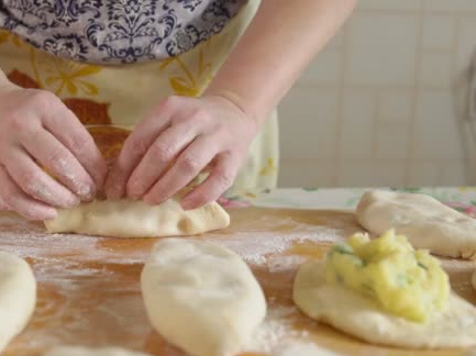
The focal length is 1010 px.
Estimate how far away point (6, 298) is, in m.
0.580
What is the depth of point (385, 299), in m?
0.593
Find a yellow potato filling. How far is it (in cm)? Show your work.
Pixel: (390, 275)
Edge pixels: (330, 249), (447, 298)
Size in pixels = sqrt((447 - 330)**2 + (298 - 249)**2) = 127 px
Actual size ~ 7.6 cm
Depth = focal length * actual size / size in pixels = 1010 * 7.6 / 127 = 60.4 cm
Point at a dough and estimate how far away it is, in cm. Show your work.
Pixel: (139, 219)
Edge pixels: (44, 223), (229, 219)
Size in pixels = sqrt((229 - 44)**2 + (223 - 219)**2) = 185 px
Actual size ~ 13.4 cm
Depth = focal length * actual size / size in pixels = 1010 * 13.4 / 185 = 73.2 cm
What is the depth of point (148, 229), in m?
0.729
